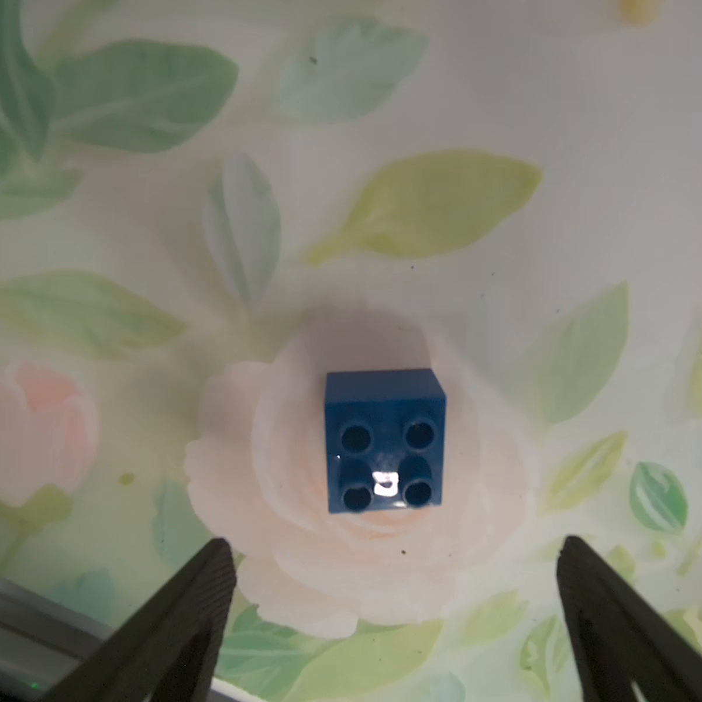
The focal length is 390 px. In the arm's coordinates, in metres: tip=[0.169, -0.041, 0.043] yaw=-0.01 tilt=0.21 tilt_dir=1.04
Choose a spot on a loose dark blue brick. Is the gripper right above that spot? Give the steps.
Loose dark blue brick: pixel (384, 444)
Going straight down, the gripper lands at: (393, 512)
Gap right in the picture ~ -0.002 m
Gap up in the picture ~ 0.020 m
Picture right, in the arm's axes = (cos(yaw), sin(yaw)) = (cos(-0.01), sin(-0.01)) = (1.000, -0.010)
Picture up, in the arm's axes = (-sin(yaw), cos(yaw)) = (0.010, 1.000)
Move = gap right * picture right + gap up * picture up = -0.002 * (1.000, -0.010) + 0.020 * (0.010, 1.000) = (-0.002, 0.020) m
Goal = tip + move = (0.169, -0.041) + (-0.002, 0.020) = (0.167, -0.021) m
Length of the move = sqrt((-0.002)**2 + 0.020**2) = 0.02010 m
Lined up (within 0.02 m)? 0.02010 >= 0.02, so no
